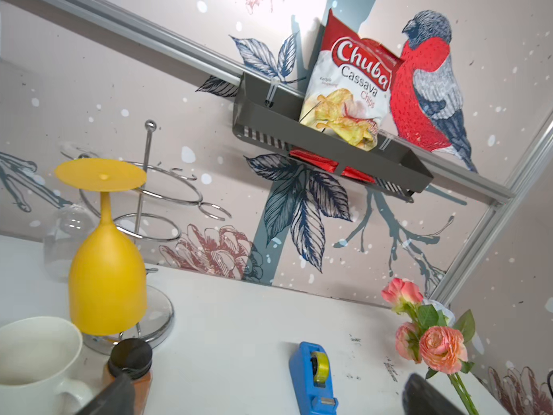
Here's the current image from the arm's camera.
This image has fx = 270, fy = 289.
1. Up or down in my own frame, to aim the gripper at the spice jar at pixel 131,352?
down
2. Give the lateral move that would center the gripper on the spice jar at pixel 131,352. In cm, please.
14.8 left
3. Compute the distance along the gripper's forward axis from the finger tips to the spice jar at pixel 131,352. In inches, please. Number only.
5.7
